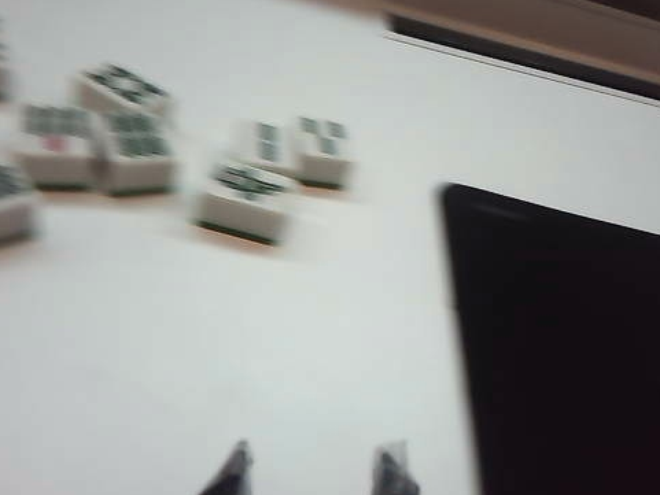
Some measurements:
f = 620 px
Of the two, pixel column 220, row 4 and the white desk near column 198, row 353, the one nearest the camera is the white desk near column 198, row 353.
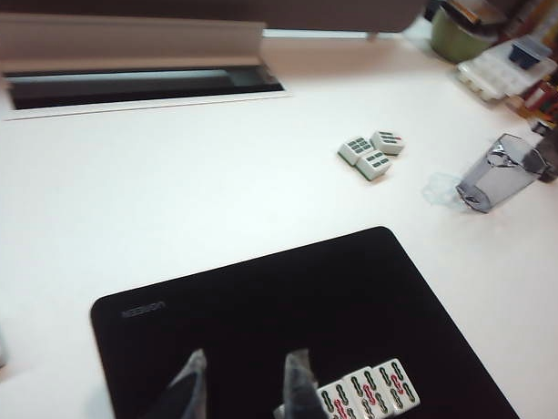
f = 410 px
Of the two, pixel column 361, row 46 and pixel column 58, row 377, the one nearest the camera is pixel column 58, row 377.
